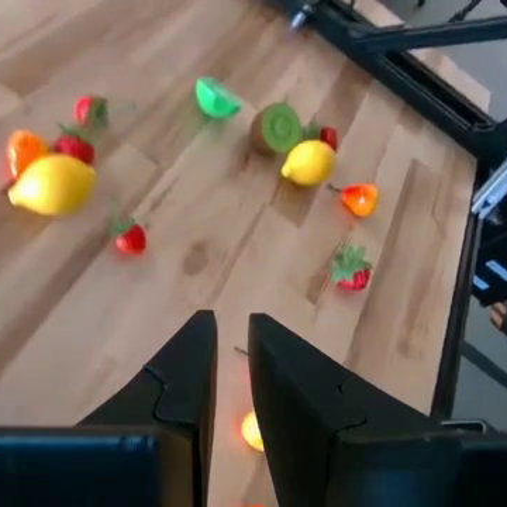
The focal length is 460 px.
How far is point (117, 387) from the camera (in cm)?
31.0
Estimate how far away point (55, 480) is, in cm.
3.5
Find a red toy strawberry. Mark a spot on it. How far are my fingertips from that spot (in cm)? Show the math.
Where the fingertips would meet: pixel (229, 337), depth ~ 11.0 cm
Red toy strawberry: pixel (351, 268), depth ~ 40.3 cm
Forward = object depth - fingertip depth = 40.3 - 11.0 = 29.3 cm
Right of the fingertips ~ 13.5 cm
Down from the fingertips ~ -0.9 cm
Distance = sqrt(forward**2 + right**2 + down**2) = sqrt(29.3**2 + 13.5**2 + (-0.9)**2) = 32.3 cm
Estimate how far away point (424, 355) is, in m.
0.426
